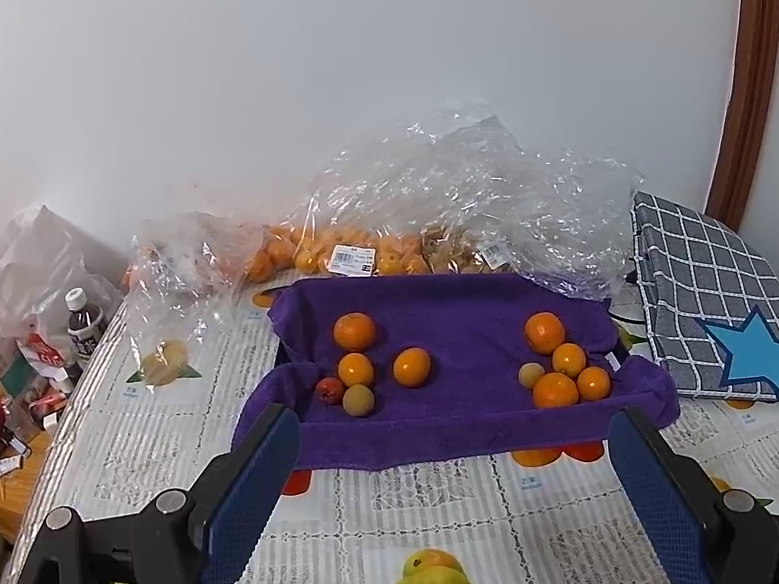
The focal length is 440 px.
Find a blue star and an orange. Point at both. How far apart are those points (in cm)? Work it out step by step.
Blue star: at (754, 355), depth: about 42.0 cm
Orange: at (555, 390), depth: about 36.4 cm
Gap across the image: about 26.0 cm
Depth gap = 42.0 - 36.4 = 5.6 cm
Straight-line distance = sqrt(gap across the image^2 + depth gap^2) = sqrt(26.0^2 + 5.6^2) = 26.6 cm
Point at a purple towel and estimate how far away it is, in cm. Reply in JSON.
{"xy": [451, 312], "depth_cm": 48.9}
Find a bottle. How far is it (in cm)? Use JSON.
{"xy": [85, 325], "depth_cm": 41.9}
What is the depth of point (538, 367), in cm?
39.6
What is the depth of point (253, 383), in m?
0.384
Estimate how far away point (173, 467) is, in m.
0.290
